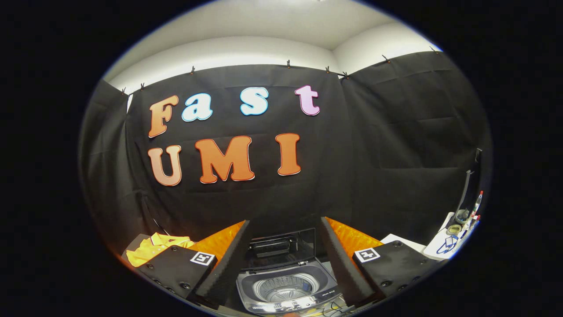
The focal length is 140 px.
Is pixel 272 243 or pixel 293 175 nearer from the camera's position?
pixel 272 243

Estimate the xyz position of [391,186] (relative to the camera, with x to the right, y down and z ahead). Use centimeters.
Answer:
(75.2, 17.4, 80.7)

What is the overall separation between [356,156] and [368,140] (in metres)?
0.176

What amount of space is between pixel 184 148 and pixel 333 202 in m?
1.167

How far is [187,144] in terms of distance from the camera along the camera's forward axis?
0.788m

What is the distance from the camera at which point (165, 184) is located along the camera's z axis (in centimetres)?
78.0

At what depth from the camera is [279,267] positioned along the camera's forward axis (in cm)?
47.6

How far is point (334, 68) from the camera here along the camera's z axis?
104.3cm

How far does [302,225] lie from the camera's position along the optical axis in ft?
3.310

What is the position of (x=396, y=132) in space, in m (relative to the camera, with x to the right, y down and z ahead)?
(0.765, -0.253, 0.745)

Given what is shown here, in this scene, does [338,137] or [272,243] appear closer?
[272,243]

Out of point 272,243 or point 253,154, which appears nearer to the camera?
point 272,243

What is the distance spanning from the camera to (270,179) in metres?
0.927

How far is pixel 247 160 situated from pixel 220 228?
2.056ft

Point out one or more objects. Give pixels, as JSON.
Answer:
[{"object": "white sheet", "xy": [444, 242]}, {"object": "dark stand", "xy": [468, 203]}, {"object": "yellow garment", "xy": [154, 248]}, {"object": "small top-loading washing machine", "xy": [286, 286]}]

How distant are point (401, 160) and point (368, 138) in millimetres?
321

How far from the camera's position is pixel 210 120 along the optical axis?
815 millimetres

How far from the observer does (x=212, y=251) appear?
0.077m
